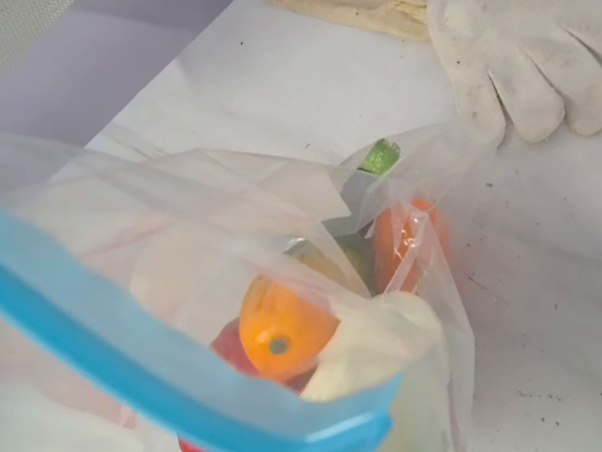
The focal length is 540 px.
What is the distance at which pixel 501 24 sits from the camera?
0.371m

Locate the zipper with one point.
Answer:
(67, 316)

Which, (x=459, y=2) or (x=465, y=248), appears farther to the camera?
(x=459, y=2)

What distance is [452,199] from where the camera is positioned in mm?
352

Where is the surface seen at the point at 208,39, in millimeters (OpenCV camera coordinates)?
(-85, -168, 552)

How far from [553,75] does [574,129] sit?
0.040 meters

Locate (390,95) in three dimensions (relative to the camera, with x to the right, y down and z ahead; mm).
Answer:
(70, -92, 411)

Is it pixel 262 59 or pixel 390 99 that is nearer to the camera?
pixel 390 99

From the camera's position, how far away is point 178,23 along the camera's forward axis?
0.588 metres

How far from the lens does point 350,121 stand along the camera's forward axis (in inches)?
16.58

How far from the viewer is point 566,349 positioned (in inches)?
11.11

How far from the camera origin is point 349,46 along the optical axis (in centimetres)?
45.1

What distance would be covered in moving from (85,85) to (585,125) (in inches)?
19.16

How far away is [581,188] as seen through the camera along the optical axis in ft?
1.017

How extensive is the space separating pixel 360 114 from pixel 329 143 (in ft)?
0.104

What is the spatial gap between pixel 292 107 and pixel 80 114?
0.897 feet

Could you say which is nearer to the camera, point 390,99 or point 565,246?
point 565,246

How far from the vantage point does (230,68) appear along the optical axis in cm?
51.9
